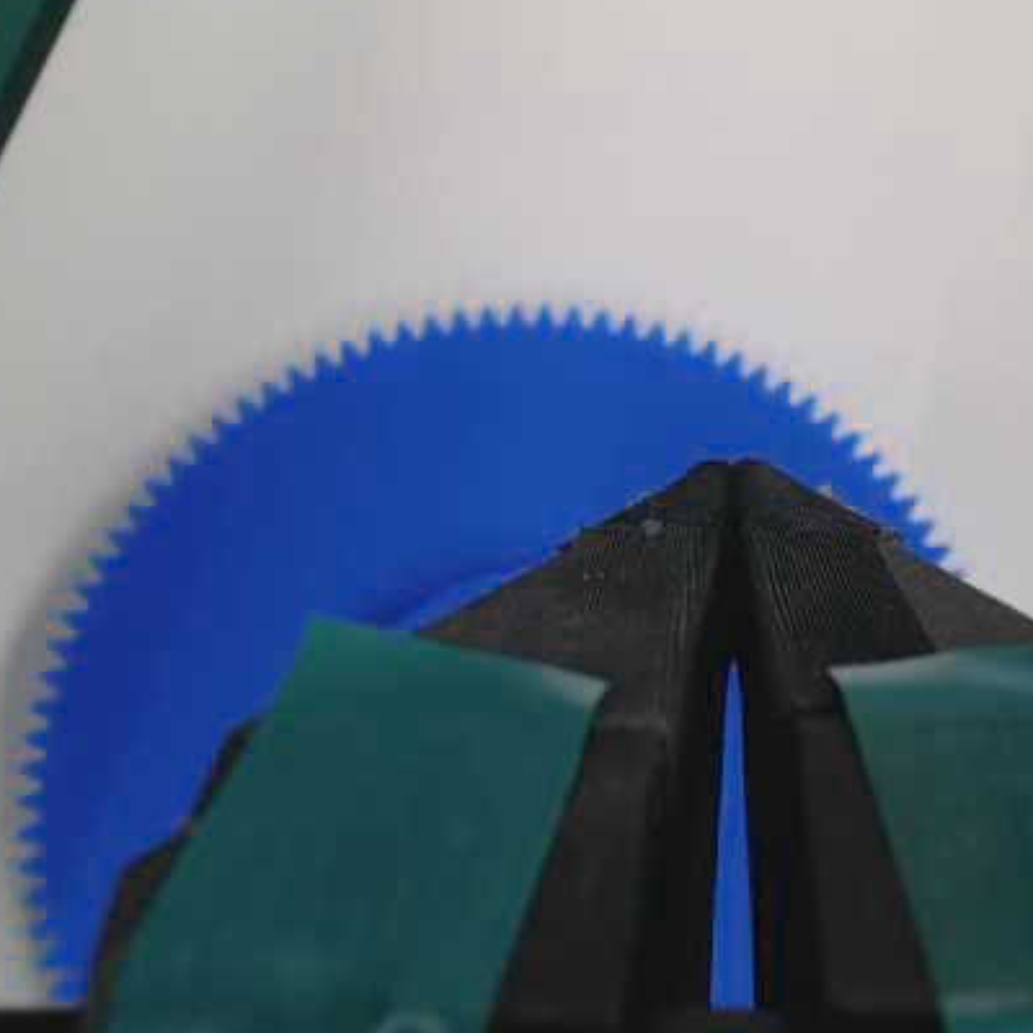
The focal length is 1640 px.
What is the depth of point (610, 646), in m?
0.098
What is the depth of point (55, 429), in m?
0.268
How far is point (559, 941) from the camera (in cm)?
6.7
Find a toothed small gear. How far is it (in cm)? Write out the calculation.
Pixel: (424, 466)
Edges: (24, 765), (771, 383)
Size in pixels = √((771 − 24)² + (765 − 383)²) = 839 px
True size ≈ 13.3 cm
Distance = focal length × true size ÷ size in pixels = 1640 × 13.3 ÷ 839 = 26.0 cm
